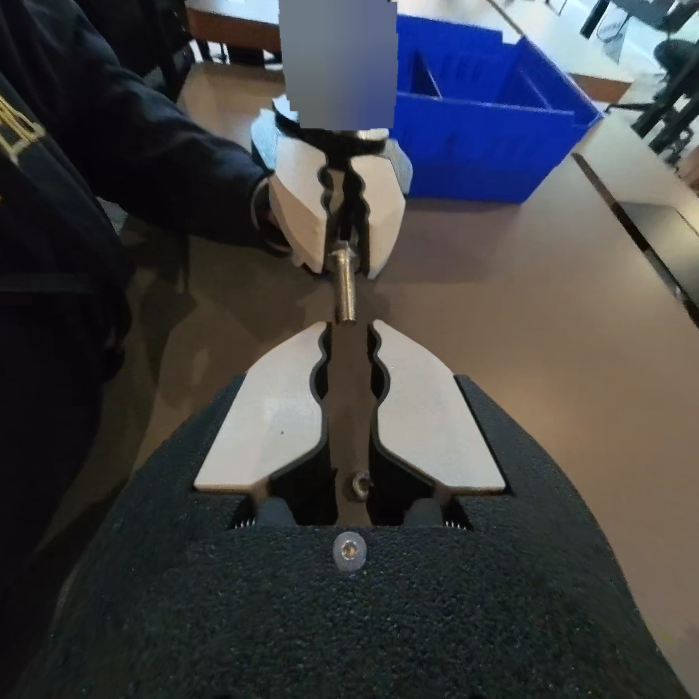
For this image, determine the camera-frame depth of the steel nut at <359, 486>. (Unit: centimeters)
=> 19.6
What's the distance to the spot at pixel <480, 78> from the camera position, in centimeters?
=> 40.8
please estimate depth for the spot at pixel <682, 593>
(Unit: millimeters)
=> 189
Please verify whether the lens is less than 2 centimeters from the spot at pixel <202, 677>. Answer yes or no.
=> No.
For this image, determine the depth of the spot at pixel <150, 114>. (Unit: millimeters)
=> 243
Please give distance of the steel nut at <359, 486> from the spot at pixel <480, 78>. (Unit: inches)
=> 21.4
